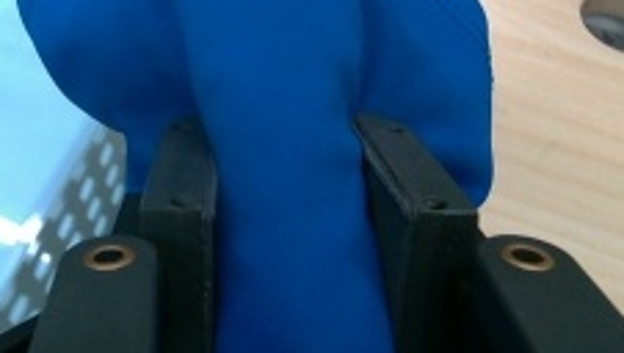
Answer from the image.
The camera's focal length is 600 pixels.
The depth at the spot at (67,45) is 9 centimeters.
A straight line from the spot at (252,144) to the spot at (517,210) would be 22 centimeters long.
Comparing the spot at (363,351) with the spot at (517,210), the object at greater depth is the spot at (517,210).
As the crow flies, the spot at (67,45) to the spot at (363,351) is 6 centimeters.
Looking through the camera, the spot at (131,103) is about 9 centimeters away.
In this image, the depth of the spot at (252,144) is roughly 8 centimeters.
Relative to the camera, the spot at (338,238) sits at a depth of 8 centimeters.
The distance between the lens and the spot at (197,147) is 8 centimeters.
